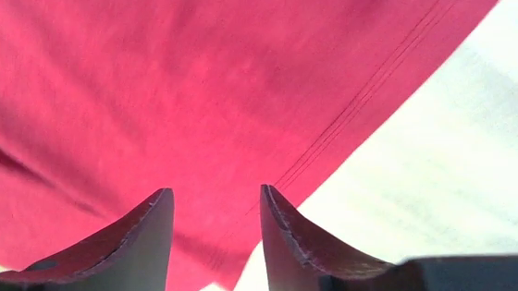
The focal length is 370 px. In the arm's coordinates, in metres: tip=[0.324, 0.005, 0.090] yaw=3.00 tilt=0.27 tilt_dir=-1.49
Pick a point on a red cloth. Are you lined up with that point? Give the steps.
Red cloth: pixel (117, 61)
Going straight down, the gripper lands at: (225, 115)
Gap right in the image ≈ -0.055 m
Gap up in the image ≈ 0.032 m
Image right, in the arm's axes = (cos(yaw), sin(yaw)) = (cos(3.00), sin(3.00)) = (-0.990, 0.141)
Image up, in the arm's axes = (-sin(yaw), cos(yaw)) = (-0.141, -0.990)
Move = gap right × image right + gap up × image up = -0.055 × (-0.990, 0.141) + 0.032 × (-0.141, -0.990) = (0.050, -0.039) m
New position = tip + move = (0.324, 0.005) + (0.050, -0.039) = (0.374, -0.034) m
Length of the move = √(0.050² + (-0.039)²) = 0.063 m
Lined up (within 0.02 m)? 0.063 ≥ 0.02, so no
